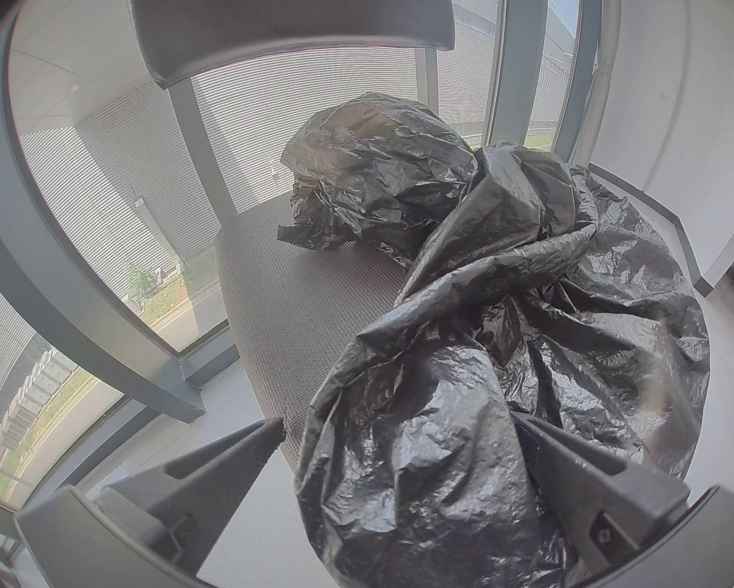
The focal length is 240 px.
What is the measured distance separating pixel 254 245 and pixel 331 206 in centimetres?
9.0

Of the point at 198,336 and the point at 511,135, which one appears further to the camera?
the point at 511,135

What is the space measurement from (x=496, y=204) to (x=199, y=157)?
27.9 centimetres

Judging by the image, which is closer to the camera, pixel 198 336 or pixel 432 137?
pixel 432 137

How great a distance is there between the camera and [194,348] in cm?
56.6

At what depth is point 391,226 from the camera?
126 millimetres

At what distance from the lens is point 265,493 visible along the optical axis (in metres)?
0.384

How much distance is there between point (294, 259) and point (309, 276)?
24mm

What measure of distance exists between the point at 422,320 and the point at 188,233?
55.3cm

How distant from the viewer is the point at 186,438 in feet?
1.504

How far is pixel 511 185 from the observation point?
0.087 meters

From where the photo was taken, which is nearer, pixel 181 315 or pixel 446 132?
pixel 446 132

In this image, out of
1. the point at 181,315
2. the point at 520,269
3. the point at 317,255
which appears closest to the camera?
the point at 520,269

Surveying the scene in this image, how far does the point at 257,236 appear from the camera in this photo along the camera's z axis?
199mm

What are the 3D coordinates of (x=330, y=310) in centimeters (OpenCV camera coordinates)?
(-2.1, 1.0, 13.6)

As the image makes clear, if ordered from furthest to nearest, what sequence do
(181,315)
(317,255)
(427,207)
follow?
(181,315)
(317,255)
(427,207)

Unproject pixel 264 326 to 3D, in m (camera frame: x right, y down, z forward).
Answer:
(-0.063, 0.019, 0.138)

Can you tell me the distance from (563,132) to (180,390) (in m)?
2.912

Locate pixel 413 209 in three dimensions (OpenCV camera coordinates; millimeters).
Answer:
(24, -45, 118)

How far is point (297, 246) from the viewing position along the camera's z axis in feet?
0.591

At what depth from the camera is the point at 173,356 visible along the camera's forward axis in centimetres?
52.6

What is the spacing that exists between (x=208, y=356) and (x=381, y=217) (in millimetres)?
634

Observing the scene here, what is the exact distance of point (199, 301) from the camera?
1.747 ft
